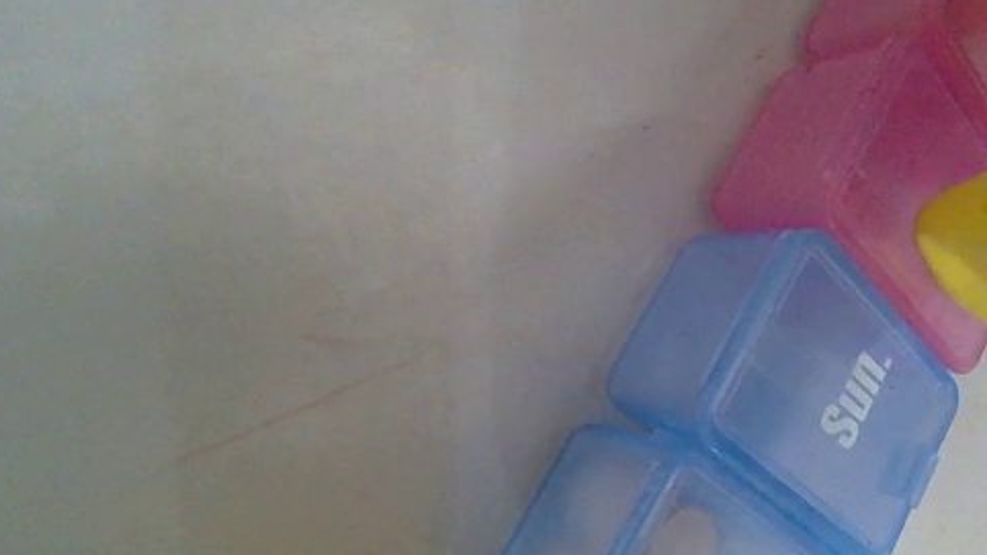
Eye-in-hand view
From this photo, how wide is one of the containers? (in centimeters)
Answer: 2.6 cm
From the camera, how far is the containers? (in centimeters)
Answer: 9.0 cm
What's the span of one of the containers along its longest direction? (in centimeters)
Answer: 4.1 cm
